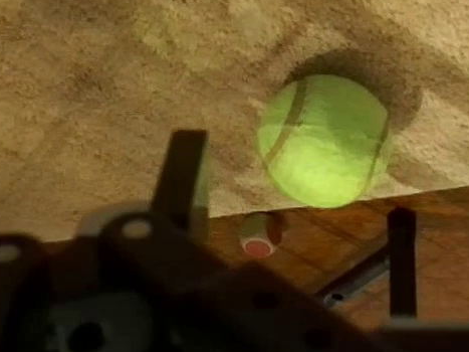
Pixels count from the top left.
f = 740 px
Prompt: If the camera had to dodge the tennis ball, which way should it dodge, right or left? Answer in JSON.
Response: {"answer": "left"}

Prompt: Starting from the middle of the photo, should the arm slide right or left to touch the tennis ball? Answer in JSON.
Response: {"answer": "right"}

